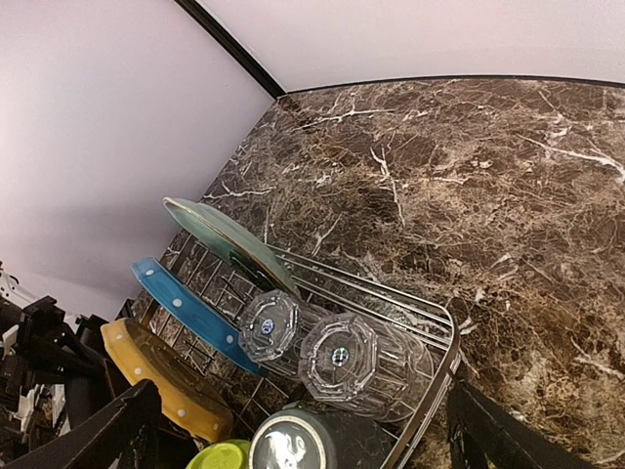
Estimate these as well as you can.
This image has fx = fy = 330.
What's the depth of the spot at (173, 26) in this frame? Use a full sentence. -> The spot at (173, 26) has a depth from the camera of 70.7 centimetres.
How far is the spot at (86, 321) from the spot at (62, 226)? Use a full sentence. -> The distance separating the spot at (86, 321) and the spot at (62, 226) is roughly 27.5 centimetres.
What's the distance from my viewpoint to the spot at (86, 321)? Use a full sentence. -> The estimated depth of the spot at (86, 321) from the camera is 55.1 centimetres.
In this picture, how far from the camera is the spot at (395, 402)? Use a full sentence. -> The distance from the camera to the spot at (395, 402) is 22.3 centimetres.
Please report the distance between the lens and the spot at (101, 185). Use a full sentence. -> Seen from the camera, the spot at (101, 185) lies at a depth of 70.8 centimetres.
